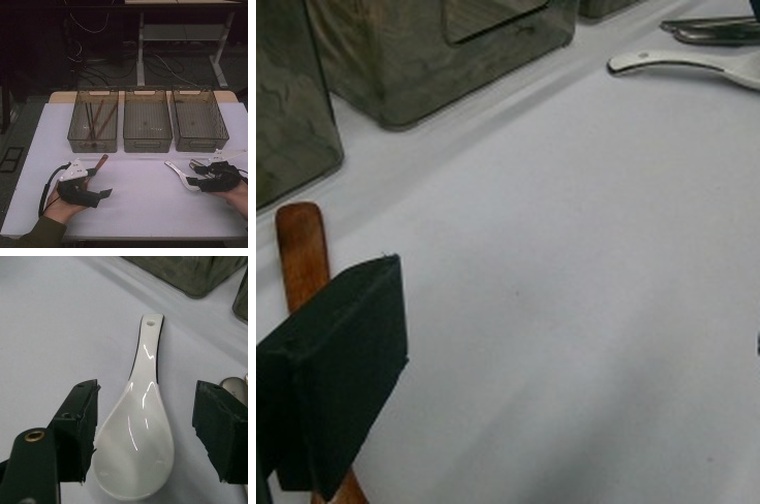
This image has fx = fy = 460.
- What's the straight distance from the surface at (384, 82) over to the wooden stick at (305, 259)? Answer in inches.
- approx. 3.4 inches
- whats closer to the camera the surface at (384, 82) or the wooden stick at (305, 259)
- the wooden stick at (305, 259)
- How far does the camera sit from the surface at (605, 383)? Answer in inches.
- approx. 5.8 inches
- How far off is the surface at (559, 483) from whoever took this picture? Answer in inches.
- approx. 5.0 inches
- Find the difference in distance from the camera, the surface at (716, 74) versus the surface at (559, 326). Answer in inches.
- approx. 4.8 inches
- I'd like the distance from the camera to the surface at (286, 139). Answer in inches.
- approx. 6.9 inches
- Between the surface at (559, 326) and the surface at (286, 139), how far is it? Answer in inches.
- approx. 4.8 inches
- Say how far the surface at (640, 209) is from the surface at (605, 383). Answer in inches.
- approx. 3.4 inches
